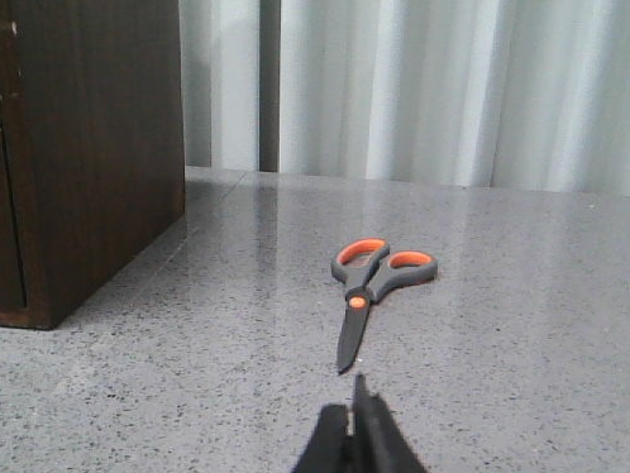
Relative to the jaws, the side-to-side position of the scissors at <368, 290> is 0.011 m to the right.
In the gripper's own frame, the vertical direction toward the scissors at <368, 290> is down.
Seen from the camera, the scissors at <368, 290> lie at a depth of 0.425 m.
